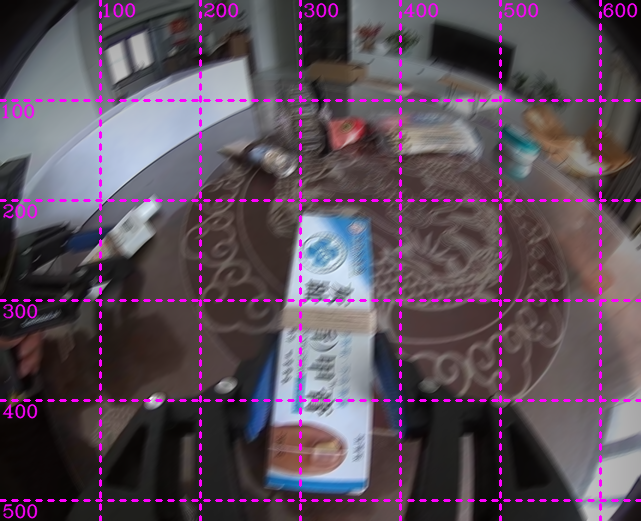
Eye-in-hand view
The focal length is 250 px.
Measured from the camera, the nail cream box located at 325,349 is 4.1 inches away.
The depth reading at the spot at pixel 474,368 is 4.8 inches.
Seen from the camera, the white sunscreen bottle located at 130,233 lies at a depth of 6.5 inches.
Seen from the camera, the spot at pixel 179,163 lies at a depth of 10.3 inches.
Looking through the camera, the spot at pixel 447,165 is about 9.4 inches away.
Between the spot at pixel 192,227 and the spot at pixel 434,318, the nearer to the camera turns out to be the spot at pixel 434,318.
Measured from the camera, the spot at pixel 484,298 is 5.7 inches away.
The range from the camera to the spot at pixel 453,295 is 5.8 inches.
